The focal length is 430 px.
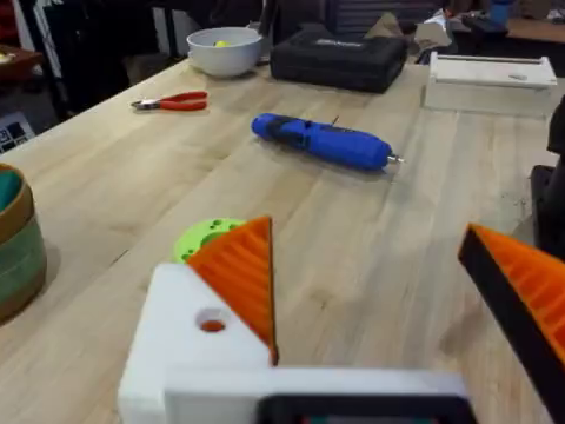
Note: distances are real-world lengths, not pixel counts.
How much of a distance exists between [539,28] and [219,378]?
2008 mm

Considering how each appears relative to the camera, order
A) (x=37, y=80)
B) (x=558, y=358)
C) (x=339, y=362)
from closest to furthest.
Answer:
(x=558, y=358) → (x=339, y=362) → (x=37, y=80)

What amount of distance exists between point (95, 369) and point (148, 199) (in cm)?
23.5

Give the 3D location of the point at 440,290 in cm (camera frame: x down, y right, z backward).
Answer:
(7.1, 14.2, -39.2)

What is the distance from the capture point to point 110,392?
1.012ft

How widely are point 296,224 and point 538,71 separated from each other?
0.52 metres

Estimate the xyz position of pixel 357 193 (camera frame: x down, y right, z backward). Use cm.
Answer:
(-2.2, 8.9, -51.9)

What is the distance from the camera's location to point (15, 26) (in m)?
3.32

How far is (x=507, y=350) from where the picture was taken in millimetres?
341

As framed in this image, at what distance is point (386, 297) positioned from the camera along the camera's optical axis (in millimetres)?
385

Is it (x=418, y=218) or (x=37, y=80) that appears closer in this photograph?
(x=418, y=218)

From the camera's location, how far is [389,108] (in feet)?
2.39

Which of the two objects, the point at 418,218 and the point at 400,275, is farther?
the point at 418,218

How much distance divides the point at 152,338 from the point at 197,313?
0.054ft

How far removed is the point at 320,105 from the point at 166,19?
7.158 feet

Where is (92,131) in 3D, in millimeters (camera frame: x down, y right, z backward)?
(-129, -305, -676)

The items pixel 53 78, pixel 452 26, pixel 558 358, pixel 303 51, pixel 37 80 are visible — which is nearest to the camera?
pixel 558 358

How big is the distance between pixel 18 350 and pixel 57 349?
3.2 centimetres

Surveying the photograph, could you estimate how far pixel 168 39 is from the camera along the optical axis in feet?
8.56

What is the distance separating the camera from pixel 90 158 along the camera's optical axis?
0.60m

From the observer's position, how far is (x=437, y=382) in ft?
0.34

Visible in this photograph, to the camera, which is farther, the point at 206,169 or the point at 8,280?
the point at 206,169

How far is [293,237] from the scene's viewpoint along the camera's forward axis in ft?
1.49
